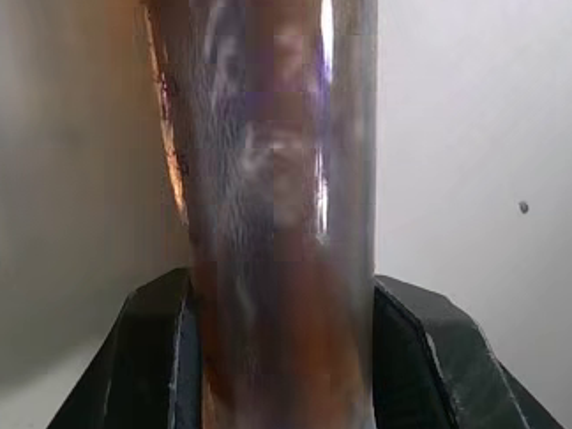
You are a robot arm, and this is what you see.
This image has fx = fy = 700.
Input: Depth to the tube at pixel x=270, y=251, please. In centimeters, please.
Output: Roughly 8.4 cm.
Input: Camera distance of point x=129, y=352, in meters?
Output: Somewhere near 0.082 m.
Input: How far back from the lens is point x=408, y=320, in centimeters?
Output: Approximately 8.5 cm.
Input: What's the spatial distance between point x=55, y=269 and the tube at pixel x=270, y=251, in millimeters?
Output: It's about 31 mm.
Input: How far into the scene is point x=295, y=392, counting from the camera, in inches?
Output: Around 3.6 in.
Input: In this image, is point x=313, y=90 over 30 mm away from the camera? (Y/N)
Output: Y
